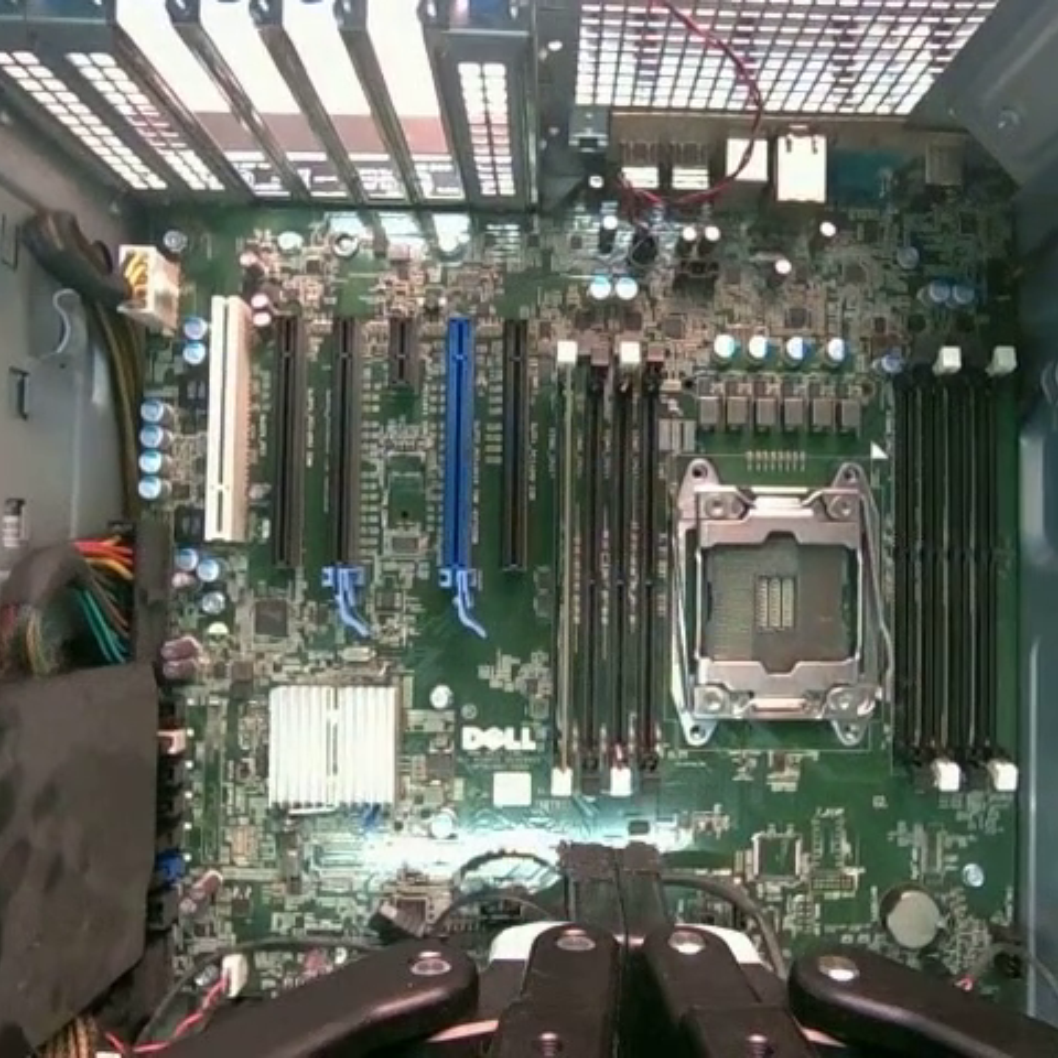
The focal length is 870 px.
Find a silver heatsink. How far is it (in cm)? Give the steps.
Pixel: (331, 732)
Opposite edges: (270, 747), (395, 747)
Span in pixels = 395 - 270 = 125 px
True span ~ 4.4 cm
Distance = focal length * true span / span in pixels = 870 * 4.4 / 125 = 30.6 cm
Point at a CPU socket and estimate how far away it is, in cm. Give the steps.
Pixel: (781, 633)
Opposite edges: (781, 488), (781, 719)
Span in pixels = 719 - 488 = 231 px
True span ~ 8.4 cm
Distance = focal length * true span / span in pixels = 870 * 8.4 / 231 = 31.6 cm
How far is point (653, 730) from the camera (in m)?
0.316
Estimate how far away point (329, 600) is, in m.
0.317
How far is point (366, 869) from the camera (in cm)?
31.4
